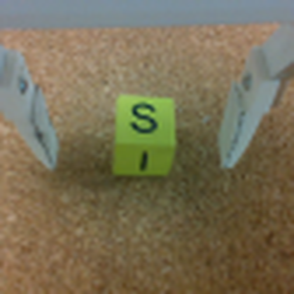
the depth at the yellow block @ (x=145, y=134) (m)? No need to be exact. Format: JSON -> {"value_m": 0.20}
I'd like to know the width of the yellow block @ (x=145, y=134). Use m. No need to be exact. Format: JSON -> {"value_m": 0.03}
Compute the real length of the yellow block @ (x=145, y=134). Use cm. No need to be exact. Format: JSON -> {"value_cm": 5}
